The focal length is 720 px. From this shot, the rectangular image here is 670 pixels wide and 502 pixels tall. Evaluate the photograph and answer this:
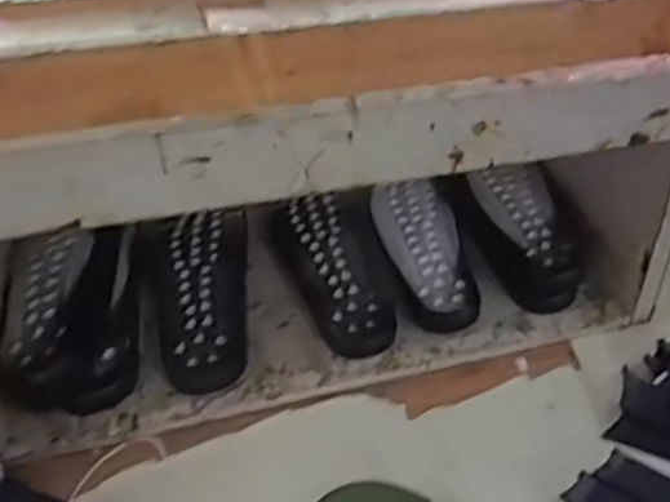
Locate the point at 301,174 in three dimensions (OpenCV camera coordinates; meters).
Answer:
(-0.019, -0.050, 0.483)

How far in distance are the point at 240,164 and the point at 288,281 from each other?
27.4cm

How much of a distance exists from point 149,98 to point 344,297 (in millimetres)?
319

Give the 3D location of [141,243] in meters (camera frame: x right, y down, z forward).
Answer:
(-0.191, -0.007, 0.777)

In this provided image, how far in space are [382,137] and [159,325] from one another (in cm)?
31.0

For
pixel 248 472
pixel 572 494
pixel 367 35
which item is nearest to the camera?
pixel 367 35

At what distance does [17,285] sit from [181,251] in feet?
0.471

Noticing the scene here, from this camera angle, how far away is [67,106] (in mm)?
397

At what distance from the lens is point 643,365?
60.2 cm

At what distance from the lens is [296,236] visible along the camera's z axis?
0.750 metres

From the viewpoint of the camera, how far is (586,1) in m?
0.422

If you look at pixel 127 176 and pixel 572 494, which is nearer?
pixel 127 176

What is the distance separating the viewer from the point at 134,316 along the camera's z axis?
69.6 cm

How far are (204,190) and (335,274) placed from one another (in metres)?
0.244

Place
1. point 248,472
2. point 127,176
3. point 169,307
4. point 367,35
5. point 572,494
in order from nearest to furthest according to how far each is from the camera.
point 367,35 → point 127,176 → point 572,494 → point 248,472 → point 169,307

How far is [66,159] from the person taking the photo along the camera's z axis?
44.2cm

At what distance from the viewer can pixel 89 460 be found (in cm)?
60.7

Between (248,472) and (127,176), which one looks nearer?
(127,176)

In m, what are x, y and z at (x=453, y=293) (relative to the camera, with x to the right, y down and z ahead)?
(0.113, 0.040, 0.665)

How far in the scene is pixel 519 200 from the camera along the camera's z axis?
73.5 cm

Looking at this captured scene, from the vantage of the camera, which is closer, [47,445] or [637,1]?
[637,1]

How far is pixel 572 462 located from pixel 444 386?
0.129 m

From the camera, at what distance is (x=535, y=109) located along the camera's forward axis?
1.603ft
